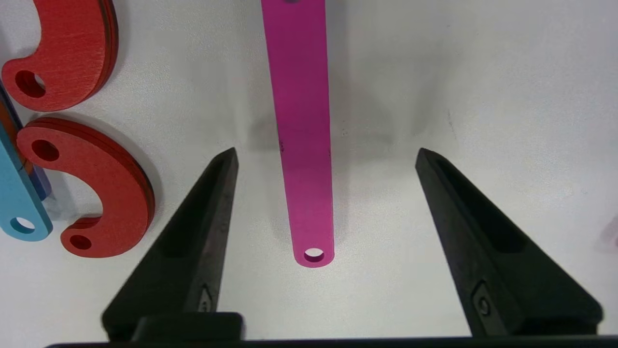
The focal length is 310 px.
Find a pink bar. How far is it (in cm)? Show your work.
Position in the image: (302, 130)
Opposite edges: (278, 134), (329, 132)
Apparent size = sqrt((329 - 278)^2 + (134 - 132)^2) = 51 px
Real size: about 1.9 cm
Depth = focal length * real size / apparent size = 310 * 1.9 / 51 = 11.5 cm
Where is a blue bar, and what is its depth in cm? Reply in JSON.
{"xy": [16, 203], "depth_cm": 13.3}
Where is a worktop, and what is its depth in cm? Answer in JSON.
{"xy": [483, 73], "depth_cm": 11.8}
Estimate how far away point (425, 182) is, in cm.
11.4
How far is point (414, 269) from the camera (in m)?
0.174
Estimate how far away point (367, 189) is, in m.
0.146
